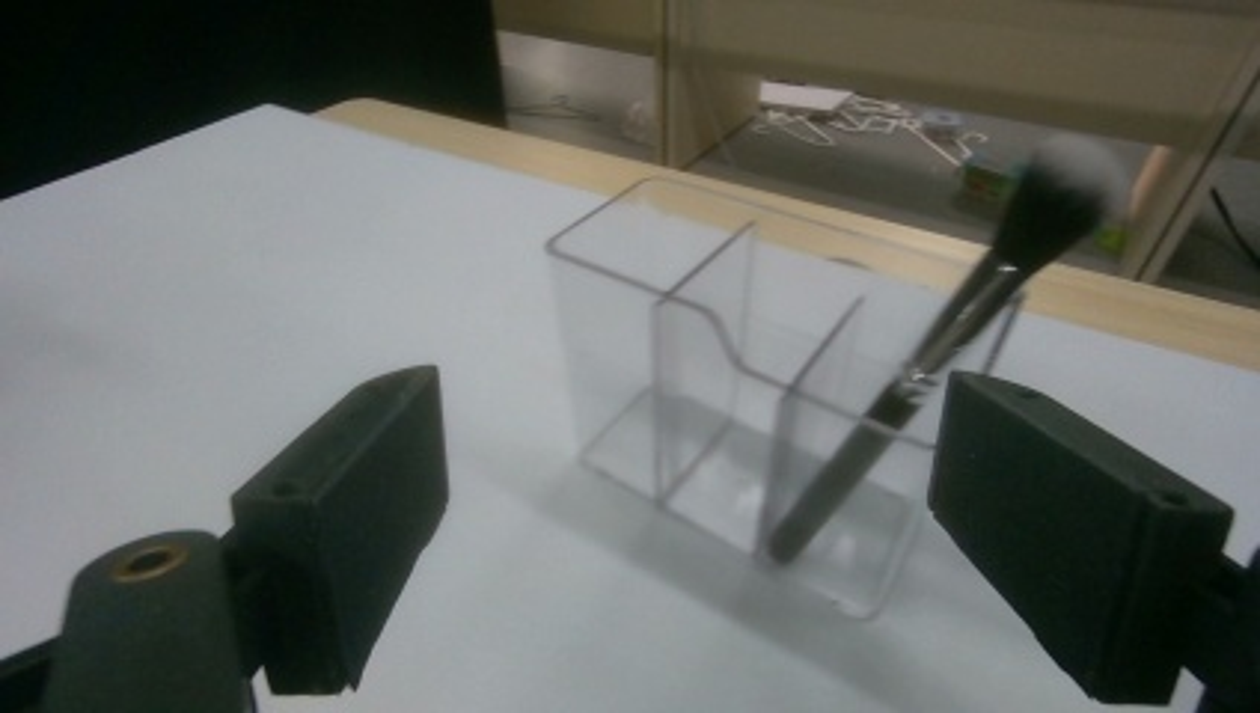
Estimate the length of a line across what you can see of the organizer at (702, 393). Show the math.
Real size: about 11.5 cm
Edge pixels: (694, 523), (782, 215)
Apparent size = sqrt((782 - 694)^2 + (523 - 215)^2) = 320 px
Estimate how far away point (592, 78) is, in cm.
257.0
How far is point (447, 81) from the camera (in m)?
1.416
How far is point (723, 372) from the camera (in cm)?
18.5
